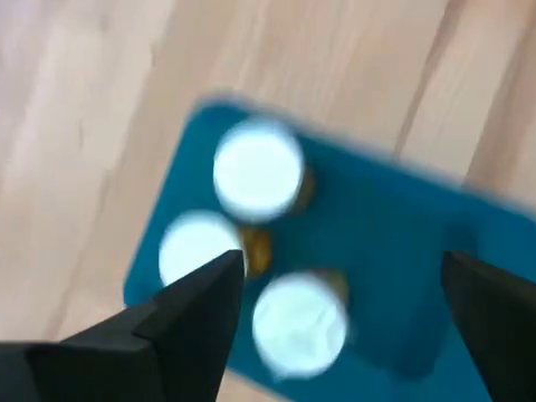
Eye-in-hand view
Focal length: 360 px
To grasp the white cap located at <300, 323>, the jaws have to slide left.
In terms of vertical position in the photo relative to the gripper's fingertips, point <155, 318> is further down.
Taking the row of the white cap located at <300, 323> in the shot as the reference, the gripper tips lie above it.
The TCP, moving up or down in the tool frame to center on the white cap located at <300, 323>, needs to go 0.052 metres down.
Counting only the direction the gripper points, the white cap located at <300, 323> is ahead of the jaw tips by 0.040 metres.
